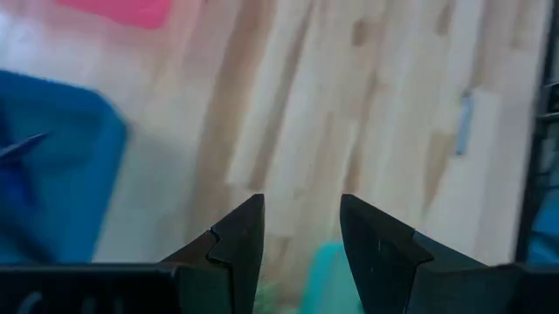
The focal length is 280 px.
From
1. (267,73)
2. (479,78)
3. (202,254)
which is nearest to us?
(202,254)

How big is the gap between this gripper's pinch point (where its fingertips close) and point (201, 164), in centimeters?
23.1

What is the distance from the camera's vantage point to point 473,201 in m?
0.350

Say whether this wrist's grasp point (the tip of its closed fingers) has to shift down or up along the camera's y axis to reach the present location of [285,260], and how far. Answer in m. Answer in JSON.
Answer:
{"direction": "down", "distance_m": 0.094}

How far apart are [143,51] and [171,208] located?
0.181m

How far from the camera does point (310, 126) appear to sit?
0.336 m

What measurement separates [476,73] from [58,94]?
1.592ft

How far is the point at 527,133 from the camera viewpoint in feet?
1.205

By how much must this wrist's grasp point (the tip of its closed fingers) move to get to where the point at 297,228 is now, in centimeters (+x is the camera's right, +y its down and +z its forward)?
(0.8, 5.9, 21.2)

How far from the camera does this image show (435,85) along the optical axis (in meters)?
0.360

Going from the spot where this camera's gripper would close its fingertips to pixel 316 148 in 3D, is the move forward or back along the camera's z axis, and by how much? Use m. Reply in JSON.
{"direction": "forward", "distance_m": 0.224}

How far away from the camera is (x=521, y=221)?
35.4 cm

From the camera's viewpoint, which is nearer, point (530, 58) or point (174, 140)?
point (174, 140)

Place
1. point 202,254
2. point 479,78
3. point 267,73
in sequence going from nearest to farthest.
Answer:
point 202,254, point 267,73, point 479,78

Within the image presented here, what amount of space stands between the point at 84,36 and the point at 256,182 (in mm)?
255

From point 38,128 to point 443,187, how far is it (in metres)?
0.465

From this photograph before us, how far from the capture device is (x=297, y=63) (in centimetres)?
34.2

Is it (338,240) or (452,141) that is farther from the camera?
(452,141)

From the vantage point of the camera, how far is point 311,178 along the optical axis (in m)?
0.330

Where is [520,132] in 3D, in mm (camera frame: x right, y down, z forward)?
(312, -36, 366)

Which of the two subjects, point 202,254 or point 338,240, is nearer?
point 202,254

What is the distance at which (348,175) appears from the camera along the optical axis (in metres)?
0.335

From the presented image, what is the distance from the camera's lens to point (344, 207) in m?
0.100

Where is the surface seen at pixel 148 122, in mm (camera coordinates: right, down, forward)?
(-149, -42, 314)

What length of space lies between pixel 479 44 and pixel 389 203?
0.820 ft

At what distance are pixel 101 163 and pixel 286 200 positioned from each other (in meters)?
0.205

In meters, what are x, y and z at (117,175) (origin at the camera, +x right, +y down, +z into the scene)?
(-0.177, 0.017, 0.304)
